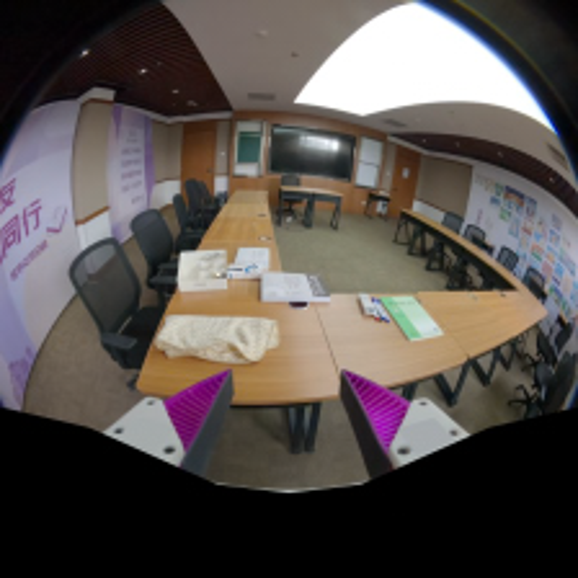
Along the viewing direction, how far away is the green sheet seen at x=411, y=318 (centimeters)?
Looks like 86.4 cm.
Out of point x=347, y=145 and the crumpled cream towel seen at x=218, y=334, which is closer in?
The crumpled cream towel seen at x=218, y=334, by the look of it.
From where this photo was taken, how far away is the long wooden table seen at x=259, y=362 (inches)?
25.0 in, roughly.
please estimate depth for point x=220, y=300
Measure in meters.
Roughly 0.865 m.
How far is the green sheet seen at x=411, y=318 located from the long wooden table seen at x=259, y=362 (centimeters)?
Around 66.0 cm.
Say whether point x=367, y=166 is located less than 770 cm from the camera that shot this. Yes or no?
Yes
